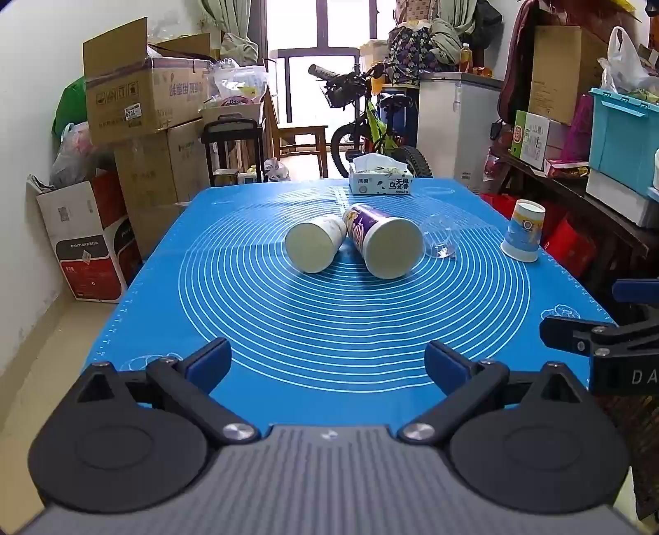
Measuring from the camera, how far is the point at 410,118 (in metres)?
2.025

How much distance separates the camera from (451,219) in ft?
1.837

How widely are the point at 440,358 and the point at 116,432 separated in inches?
4.62

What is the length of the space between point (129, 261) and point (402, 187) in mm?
1021

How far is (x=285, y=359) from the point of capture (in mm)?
287

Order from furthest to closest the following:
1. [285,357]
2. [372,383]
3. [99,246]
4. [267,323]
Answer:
[99,246] → [267,323] → [285,357] → [372,383]

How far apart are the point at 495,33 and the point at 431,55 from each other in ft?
1.737

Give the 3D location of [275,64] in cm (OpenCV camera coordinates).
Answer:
(-52.4, -195.4, 243.3)

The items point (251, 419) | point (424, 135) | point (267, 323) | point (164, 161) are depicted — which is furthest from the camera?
point (424, 135)

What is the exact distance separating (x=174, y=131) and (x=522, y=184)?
1464mm

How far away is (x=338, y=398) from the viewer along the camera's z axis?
0.820 ft

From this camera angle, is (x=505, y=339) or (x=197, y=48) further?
(x=197, y=48)

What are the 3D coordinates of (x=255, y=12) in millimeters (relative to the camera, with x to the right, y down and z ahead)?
(-589, -2007, 1718)

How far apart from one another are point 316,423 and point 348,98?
1697 mm

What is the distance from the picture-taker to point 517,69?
3.194 feet

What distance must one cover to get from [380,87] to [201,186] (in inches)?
74.12

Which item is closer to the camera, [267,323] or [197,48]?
[267,323]

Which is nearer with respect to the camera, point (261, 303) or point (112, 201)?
point (261, 303)

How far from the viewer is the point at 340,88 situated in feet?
4.858

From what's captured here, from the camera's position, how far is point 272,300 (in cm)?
36.5

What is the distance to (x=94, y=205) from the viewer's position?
2.687 feet

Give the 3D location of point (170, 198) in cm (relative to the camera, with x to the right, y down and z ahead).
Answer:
(-53.0, -23.4, 90.0)

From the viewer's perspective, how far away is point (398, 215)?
1.889 feet
